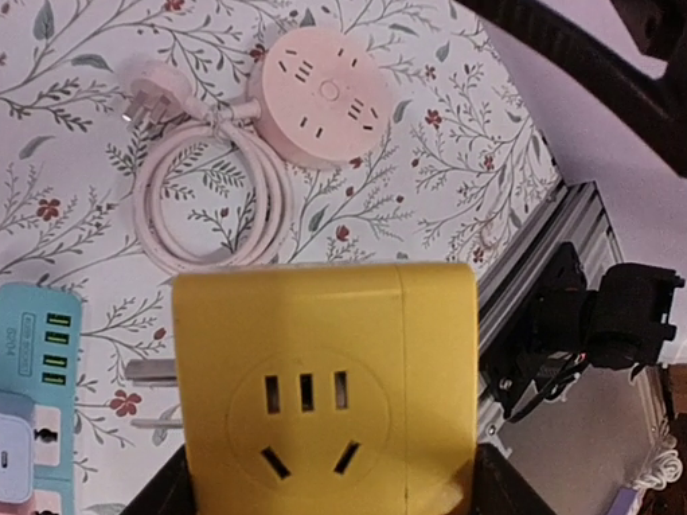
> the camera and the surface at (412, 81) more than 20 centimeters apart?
Yes
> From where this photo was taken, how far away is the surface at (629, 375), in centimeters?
58.3 centimeters
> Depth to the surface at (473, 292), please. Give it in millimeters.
86 millimeters
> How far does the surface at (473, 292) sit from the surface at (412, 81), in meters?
0.333 meters
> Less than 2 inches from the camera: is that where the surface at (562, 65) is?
No
